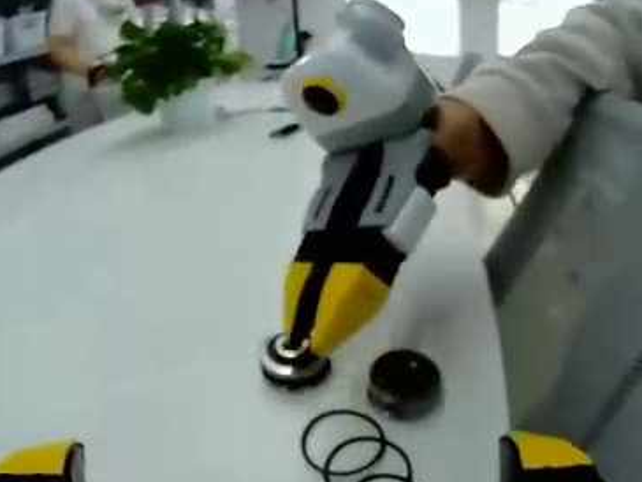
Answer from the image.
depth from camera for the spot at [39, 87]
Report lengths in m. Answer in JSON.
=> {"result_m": 1.98}
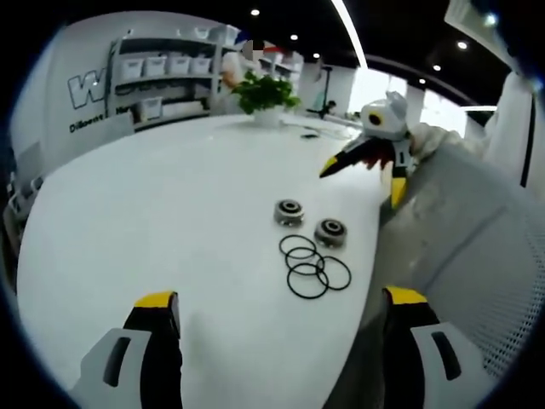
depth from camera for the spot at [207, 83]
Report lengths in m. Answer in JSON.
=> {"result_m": 2.17}
